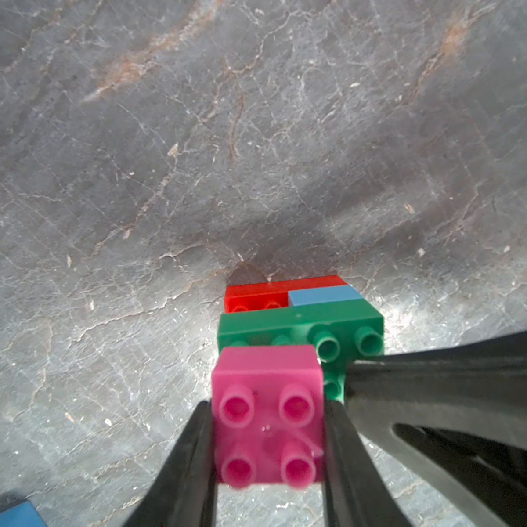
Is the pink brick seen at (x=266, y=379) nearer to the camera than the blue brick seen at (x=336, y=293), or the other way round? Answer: the pink brick
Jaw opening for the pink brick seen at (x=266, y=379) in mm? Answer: 30 mm
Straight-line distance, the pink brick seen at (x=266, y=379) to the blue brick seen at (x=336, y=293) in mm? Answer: 63 mm
